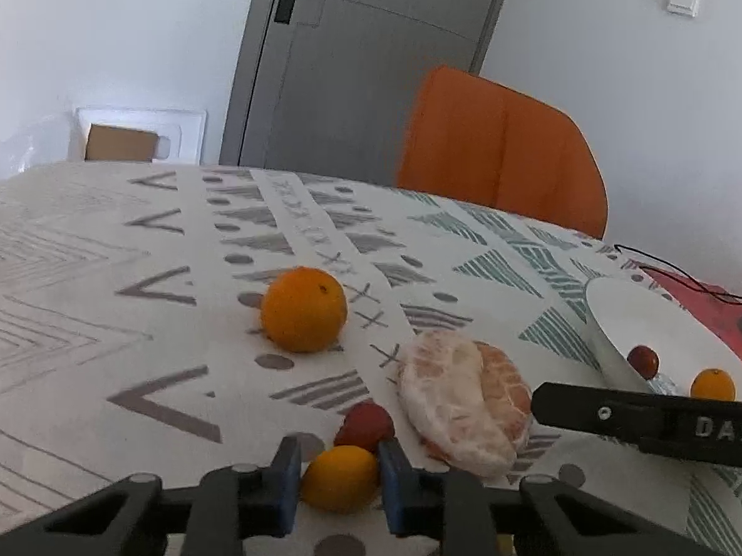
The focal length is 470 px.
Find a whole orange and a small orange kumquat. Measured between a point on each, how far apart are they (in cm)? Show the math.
Whole orange: at (303, 308), depth ≈ 20.9 cm
Small orange kumquat: at (339, 479), depth ≈ 13.6 cm
Offset across the image ≈ 5.8 cm
Depth offset = 20.9 − 13.6 = 7.3 cm
Straight-line distance = √(offset across the image² + depth offset²) = √(5.8² + 7.3²) = 9.3 cm
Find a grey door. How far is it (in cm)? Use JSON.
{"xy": [365, 39], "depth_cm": 136.8}
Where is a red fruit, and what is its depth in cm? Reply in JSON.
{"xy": [364, 425], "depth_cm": 17.3}
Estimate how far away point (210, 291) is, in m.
0.242
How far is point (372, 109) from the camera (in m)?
1.542
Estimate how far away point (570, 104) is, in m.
1.135
